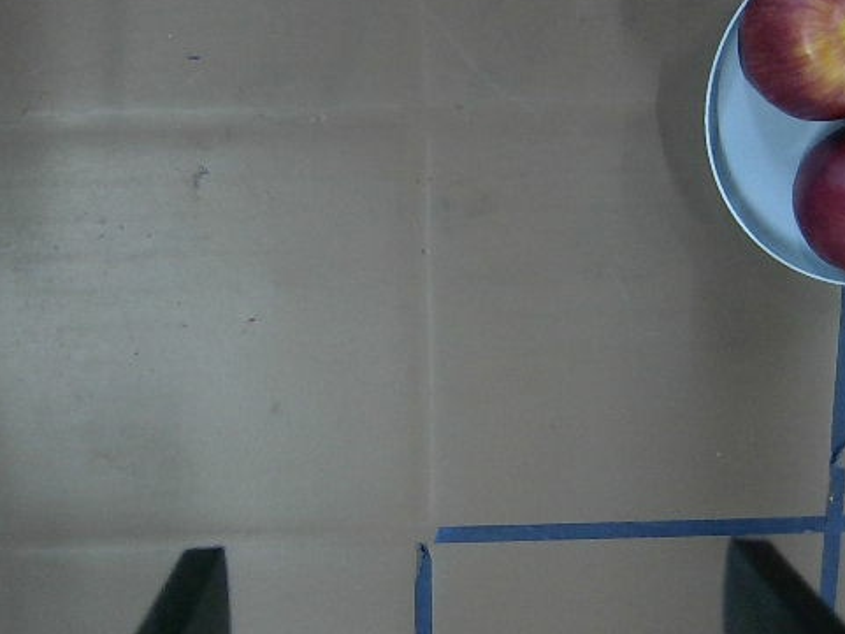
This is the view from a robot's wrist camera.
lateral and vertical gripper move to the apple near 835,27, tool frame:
170 mm right, 143 mm up
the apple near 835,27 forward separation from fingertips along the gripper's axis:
211 mm
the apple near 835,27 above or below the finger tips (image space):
above
